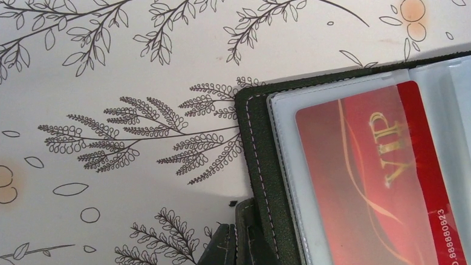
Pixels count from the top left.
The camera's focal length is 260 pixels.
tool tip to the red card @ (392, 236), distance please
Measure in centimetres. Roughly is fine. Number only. 6
